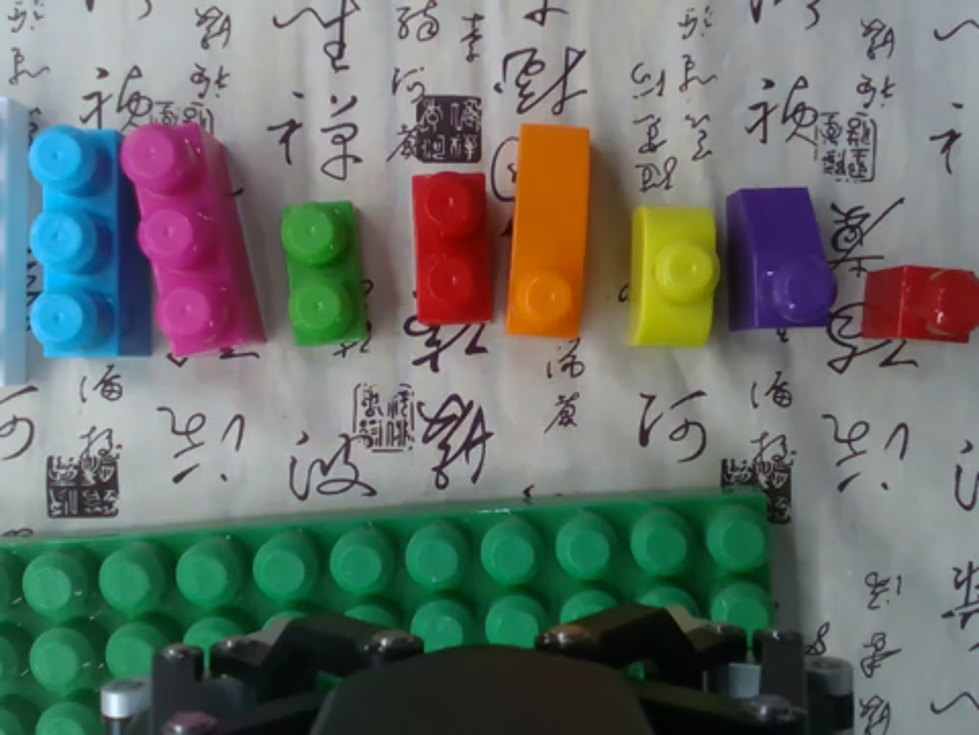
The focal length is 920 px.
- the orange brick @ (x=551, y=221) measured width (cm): 3.0
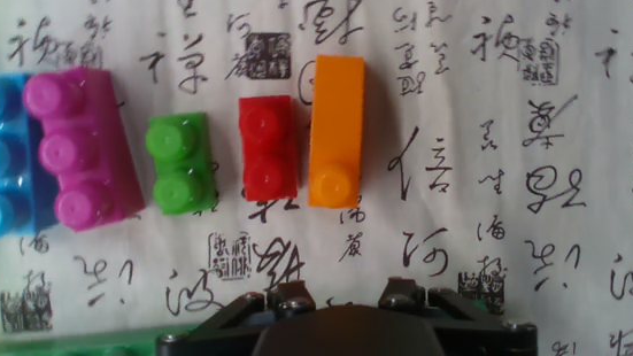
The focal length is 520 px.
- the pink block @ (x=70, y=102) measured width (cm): 5.5
